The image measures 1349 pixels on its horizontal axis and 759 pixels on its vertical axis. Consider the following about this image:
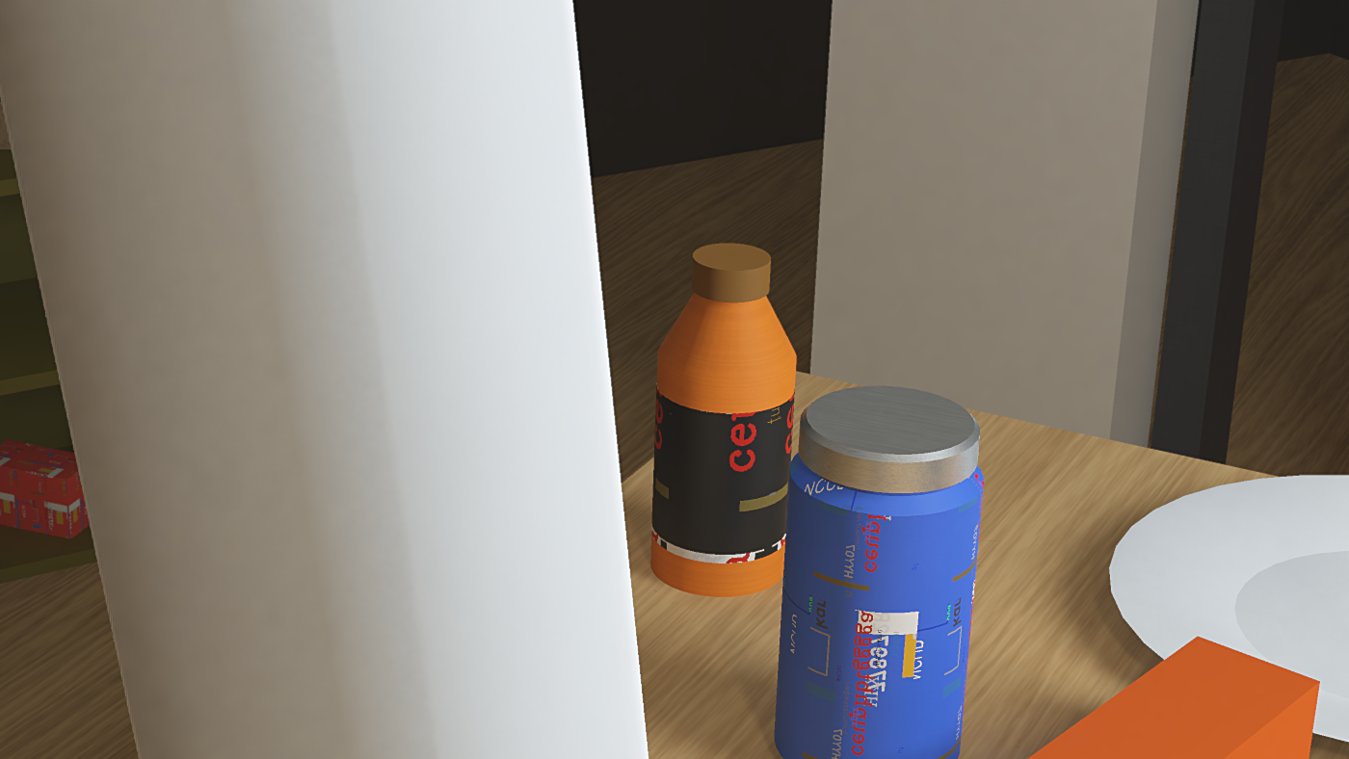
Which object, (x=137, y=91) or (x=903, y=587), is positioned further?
(x=903, y=587)

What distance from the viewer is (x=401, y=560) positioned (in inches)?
14.20

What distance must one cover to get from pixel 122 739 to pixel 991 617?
1713 millimetres

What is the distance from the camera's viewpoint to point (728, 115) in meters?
4.295

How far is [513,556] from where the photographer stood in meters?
0.370

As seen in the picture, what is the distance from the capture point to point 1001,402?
273.1 centimetres

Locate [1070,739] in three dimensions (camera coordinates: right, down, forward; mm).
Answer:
(130, 119, 883)

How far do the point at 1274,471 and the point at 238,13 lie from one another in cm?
305.6

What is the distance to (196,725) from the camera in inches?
14.92

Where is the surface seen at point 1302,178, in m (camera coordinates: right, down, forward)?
(1.011, -0.324, 4.315)

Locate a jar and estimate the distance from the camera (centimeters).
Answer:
(878, 577), 88.3 centimeters

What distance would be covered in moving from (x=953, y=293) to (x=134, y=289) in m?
2.395

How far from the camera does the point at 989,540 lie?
1108 mm

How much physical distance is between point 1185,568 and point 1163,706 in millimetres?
170

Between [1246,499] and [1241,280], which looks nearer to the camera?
[1246,499]

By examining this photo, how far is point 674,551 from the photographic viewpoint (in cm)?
105.3

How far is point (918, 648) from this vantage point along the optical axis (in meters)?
0.895

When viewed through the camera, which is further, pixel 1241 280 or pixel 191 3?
pixel 1241 280
